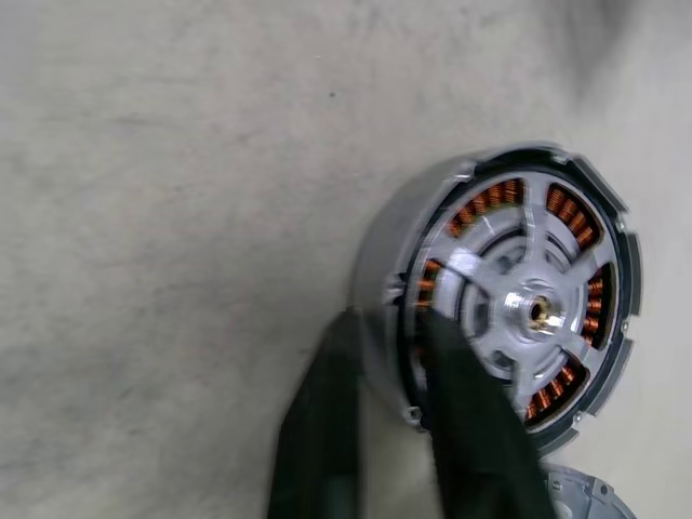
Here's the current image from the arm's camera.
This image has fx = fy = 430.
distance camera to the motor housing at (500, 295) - 10.7 cm
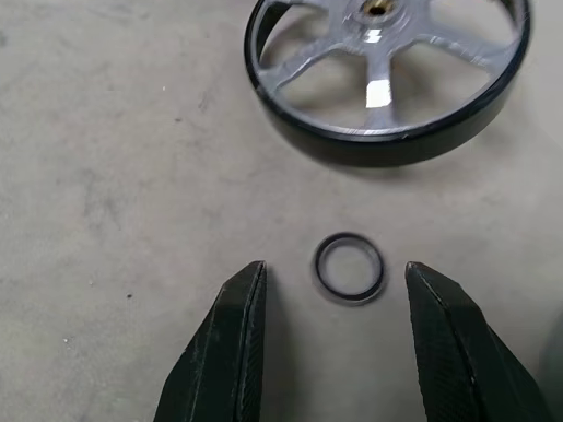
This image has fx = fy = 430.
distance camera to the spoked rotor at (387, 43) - 11.4 cm
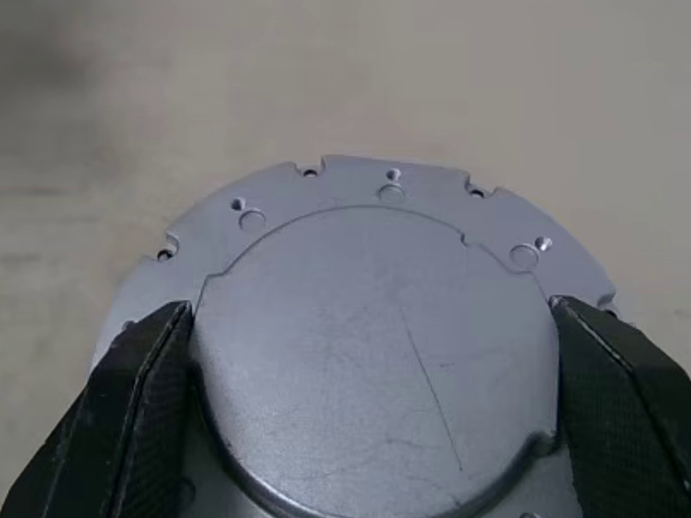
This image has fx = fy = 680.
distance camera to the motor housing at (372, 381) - 9.6 cm
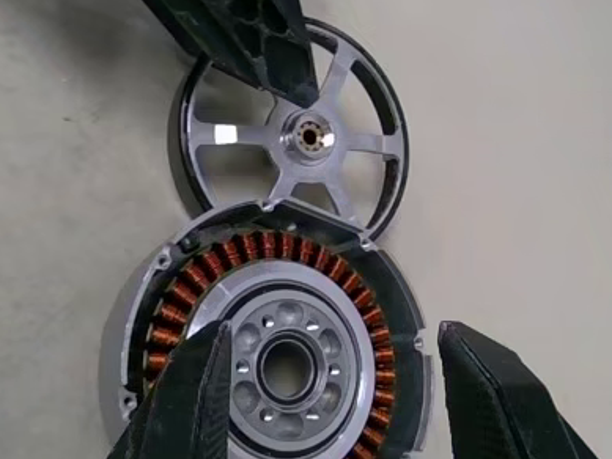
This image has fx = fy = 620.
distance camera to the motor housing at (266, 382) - 14.7 cm
